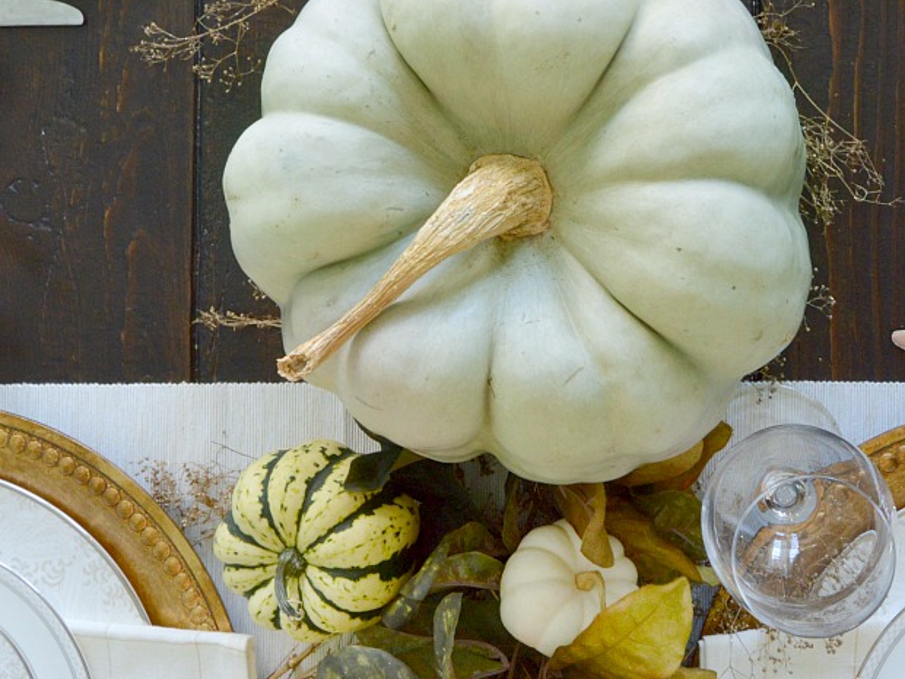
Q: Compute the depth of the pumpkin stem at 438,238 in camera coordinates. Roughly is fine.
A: 0.83 metres
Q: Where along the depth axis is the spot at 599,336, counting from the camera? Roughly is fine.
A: 0.85 metres
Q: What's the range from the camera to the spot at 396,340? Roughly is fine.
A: 0.86 metres
